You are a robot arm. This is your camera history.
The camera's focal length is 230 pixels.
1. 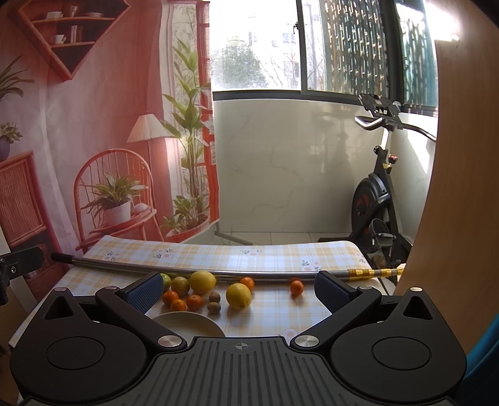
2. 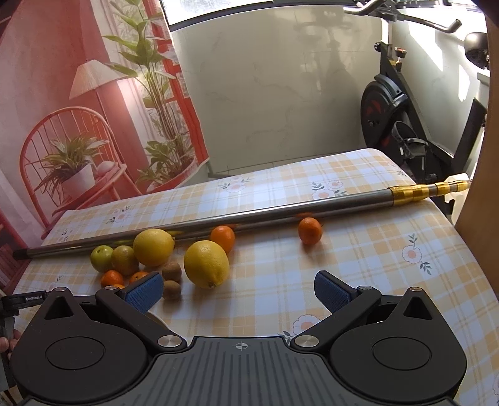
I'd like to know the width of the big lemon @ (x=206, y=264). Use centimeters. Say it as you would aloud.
six centimetres
